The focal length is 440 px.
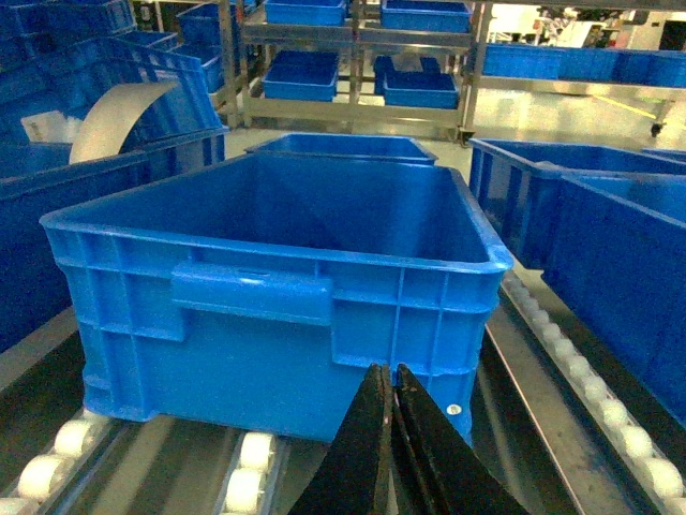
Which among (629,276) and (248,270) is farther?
(629,276)

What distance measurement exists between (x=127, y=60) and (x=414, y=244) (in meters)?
0.58

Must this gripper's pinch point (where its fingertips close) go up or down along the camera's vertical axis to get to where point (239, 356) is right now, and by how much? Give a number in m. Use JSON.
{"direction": "down", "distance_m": 0.044}

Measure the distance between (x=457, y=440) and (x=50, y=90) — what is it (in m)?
0.86

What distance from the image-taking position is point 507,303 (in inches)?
26.54

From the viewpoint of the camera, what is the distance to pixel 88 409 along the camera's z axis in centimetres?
35.7

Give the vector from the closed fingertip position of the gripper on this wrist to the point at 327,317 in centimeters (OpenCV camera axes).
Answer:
(-2.4, 0.9, 17.3)

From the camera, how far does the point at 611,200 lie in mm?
505

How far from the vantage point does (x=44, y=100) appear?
70.4cm

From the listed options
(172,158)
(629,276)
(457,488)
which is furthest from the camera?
(172,158)

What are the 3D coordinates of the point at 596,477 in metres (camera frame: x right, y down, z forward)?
(0.176, 0.152, 0.308)

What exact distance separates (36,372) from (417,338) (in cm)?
35.8

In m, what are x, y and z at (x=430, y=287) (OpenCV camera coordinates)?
(0.050, 0.012, 0.274)

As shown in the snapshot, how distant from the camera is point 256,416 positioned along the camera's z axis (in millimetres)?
344

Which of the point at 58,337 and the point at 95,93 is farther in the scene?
the point at 95,93

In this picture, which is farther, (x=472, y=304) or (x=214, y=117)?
(x=214, y=117)

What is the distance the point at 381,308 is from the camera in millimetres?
285

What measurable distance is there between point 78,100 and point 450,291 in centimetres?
72.4

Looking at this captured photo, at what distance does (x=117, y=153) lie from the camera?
24.26 inches

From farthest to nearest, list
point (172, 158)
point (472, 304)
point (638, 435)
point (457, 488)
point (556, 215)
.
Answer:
point (172, 158), point (556, 215), point (638, 435), point (472, 304), point (457, 488)

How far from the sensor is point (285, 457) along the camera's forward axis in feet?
1.23

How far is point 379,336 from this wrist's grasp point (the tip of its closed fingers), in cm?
19.6

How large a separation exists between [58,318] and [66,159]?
32.0cm

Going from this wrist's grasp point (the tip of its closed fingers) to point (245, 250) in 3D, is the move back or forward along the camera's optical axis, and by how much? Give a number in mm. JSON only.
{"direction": "forward", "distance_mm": 173}

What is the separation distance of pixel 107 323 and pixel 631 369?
505mm

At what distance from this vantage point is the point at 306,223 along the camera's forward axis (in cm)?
71.3

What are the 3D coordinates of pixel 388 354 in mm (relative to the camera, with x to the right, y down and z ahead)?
(25, 61, 299)
